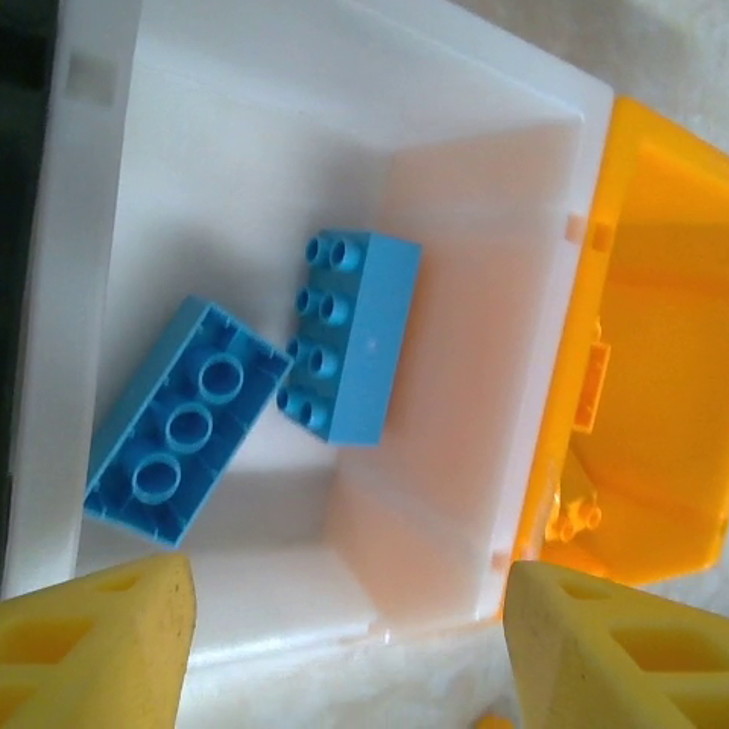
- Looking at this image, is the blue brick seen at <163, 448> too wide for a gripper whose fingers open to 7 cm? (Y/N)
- N
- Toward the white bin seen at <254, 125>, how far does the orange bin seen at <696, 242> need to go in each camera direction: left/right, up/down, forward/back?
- left 16.0 cm, up 2.3 cm and back 5.0 cm
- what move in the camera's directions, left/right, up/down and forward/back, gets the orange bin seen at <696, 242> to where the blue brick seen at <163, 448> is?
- left 18.3 cm, down 7.0 cm and back 6.1 cm
